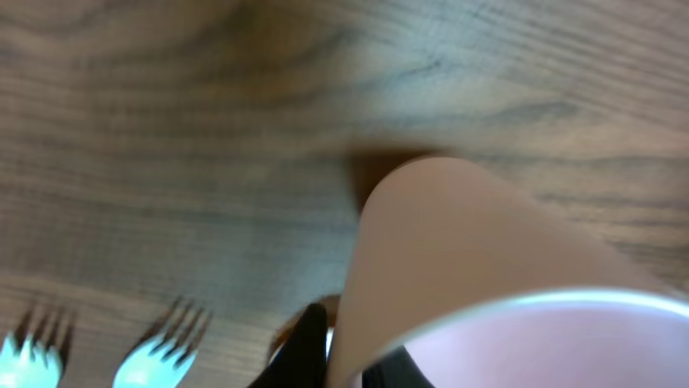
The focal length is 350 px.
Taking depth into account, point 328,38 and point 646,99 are 5 inches apart.
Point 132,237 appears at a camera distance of 5 inches.
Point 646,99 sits 5 inches from the camera.
